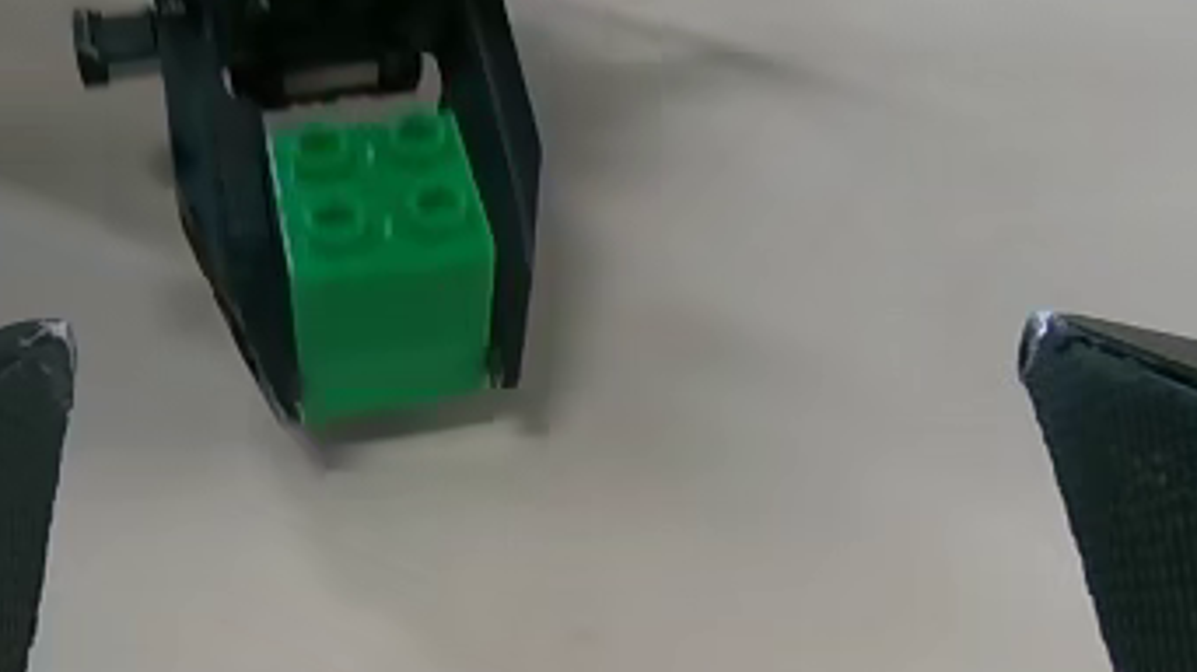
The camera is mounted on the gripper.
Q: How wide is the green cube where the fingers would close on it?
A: Around 1.1 in.
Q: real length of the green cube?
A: Around 1.8 in.
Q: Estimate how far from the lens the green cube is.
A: Around 7.8 in.
